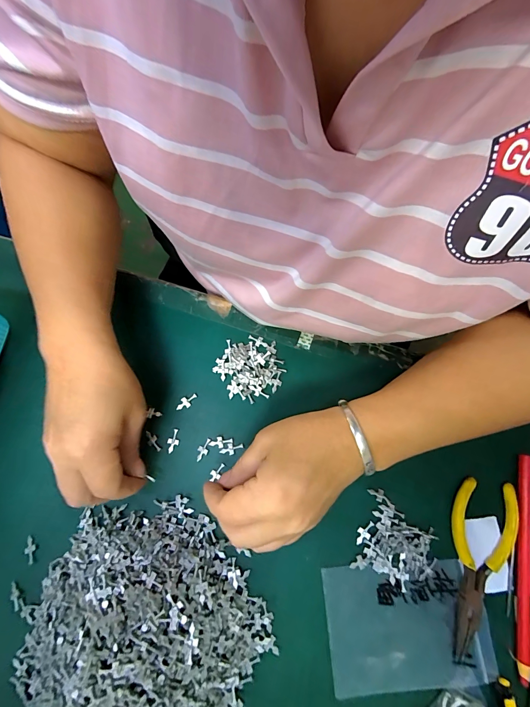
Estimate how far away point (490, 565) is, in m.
0.24
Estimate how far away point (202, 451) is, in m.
0.27
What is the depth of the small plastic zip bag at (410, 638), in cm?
23.6
